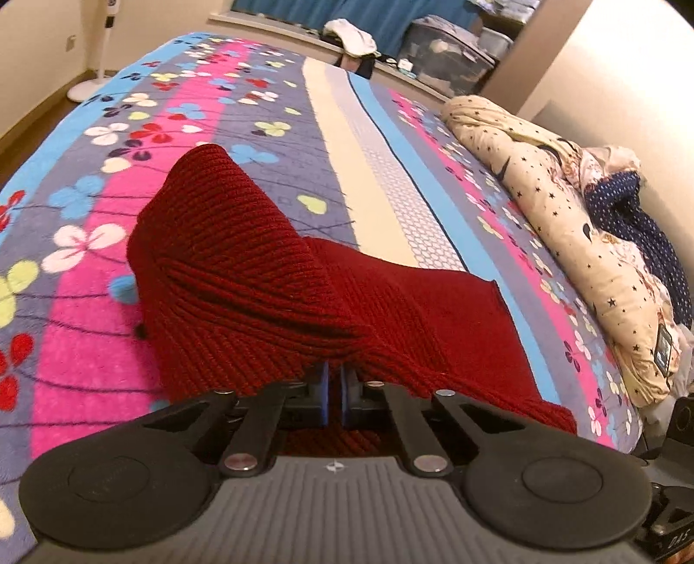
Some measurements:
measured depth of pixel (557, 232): 32.9 in.
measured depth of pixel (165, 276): 6.7 in.
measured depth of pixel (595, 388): 18.9 in.
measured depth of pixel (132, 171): 12.5 in.
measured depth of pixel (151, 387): 7.6 in.
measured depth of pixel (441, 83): 76.1 in.
